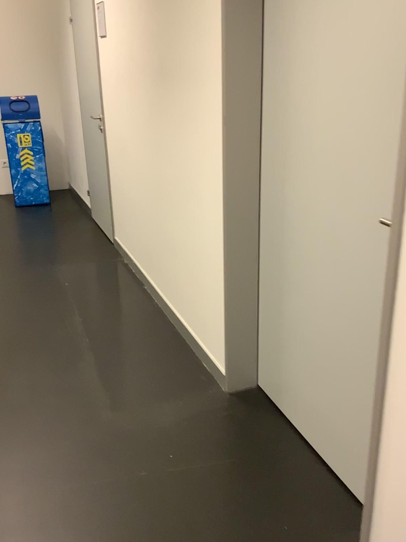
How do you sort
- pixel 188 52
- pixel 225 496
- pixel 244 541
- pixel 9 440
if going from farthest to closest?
pixel 188 52
pixel 9 440
pixel 225 496
pixel 244 541

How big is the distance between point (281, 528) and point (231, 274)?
1.02 meters

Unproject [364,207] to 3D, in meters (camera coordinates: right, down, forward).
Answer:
(0.48, -0.19, 1.67)

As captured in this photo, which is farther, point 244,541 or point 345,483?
point 345,483

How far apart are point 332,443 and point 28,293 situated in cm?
239

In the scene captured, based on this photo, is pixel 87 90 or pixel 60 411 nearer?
pixel 60 411

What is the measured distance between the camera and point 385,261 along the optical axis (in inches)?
61.0

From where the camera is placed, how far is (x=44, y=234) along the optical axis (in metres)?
4.98

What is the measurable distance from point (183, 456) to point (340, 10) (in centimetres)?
164

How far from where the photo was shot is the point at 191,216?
271cm

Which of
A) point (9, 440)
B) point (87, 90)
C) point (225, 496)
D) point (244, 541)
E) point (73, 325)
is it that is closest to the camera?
point (244, 541)

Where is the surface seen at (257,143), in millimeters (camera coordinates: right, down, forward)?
(216, -500, 2231)

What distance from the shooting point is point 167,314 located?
3.42 metres

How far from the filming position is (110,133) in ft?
13.7

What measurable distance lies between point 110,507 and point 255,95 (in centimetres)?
158

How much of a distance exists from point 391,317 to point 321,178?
660mm

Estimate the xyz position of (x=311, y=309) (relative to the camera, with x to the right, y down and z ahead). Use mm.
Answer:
(393, 139, 2061)

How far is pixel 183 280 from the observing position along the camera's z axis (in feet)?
9.78

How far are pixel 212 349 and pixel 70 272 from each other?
5.78 ft

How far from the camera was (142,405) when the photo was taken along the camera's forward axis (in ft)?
8.28

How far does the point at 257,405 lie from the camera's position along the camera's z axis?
251 centimetres

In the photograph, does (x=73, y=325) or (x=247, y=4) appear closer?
(x=247, y=4)

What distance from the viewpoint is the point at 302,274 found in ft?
6.82
